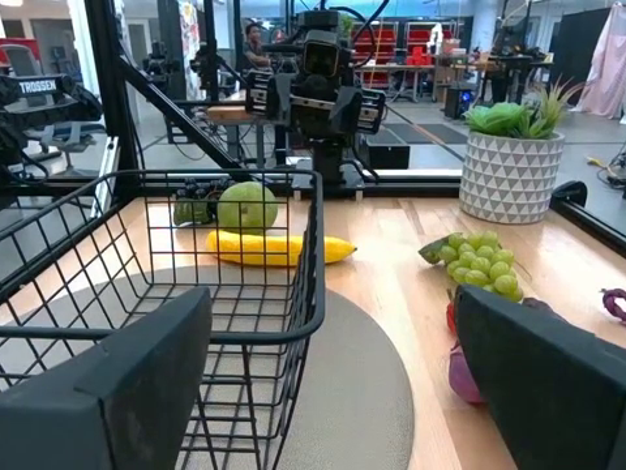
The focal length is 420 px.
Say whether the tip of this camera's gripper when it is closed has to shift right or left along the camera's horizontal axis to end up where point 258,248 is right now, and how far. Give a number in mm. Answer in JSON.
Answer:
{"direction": "left", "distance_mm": 72}

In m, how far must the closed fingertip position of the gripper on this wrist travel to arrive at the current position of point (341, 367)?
0.25

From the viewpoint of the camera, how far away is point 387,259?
53.2 centimetres

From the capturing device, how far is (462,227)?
627 mm

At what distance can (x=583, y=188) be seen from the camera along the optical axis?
2.296 feet

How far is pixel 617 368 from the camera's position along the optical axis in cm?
6.7

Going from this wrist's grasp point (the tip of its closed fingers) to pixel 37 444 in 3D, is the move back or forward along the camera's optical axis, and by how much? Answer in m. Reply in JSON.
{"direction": "back", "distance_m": 0.066}

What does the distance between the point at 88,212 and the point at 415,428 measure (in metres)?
0.63

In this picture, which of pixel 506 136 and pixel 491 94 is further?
pixel 491 94

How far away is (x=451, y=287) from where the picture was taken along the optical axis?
0.46 metres

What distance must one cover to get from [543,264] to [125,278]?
0.50 m

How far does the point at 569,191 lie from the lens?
0.69 metres

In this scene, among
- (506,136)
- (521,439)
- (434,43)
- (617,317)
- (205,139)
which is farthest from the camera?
(434,43)

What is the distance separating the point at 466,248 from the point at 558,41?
5.93 metres

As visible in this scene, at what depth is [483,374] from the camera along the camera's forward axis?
100mm

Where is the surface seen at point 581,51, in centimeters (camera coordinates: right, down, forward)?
(322.8, -220.8, 511.9)

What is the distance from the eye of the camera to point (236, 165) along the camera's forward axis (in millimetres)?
749

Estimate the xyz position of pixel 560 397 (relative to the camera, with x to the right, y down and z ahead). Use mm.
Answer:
(44, 29, 75)

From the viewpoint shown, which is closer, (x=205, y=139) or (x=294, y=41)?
(x=294, y=41)

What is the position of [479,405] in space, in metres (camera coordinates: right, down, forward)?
(0.122, 0.125, 0.312)

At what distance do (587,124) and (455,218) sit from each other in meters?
5.96

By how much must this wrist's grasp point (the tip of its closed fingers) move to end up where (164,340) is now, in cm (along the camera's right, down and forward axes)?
(-3.4, 0.1, -3.5)

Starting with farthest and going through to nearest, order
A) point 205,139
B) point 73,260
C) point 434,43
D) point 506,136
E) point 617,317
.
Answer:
point 434,43
point 205,139
point 506,136
point 73,260
point 617,317

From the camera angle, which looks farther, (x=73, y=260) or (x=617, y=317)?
(x=73, y=260)

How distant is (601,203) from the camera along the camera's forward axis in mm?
3378

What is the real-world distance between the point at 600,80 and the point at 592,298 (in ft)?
19.71

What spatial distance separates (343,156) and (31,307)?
1.765 feet
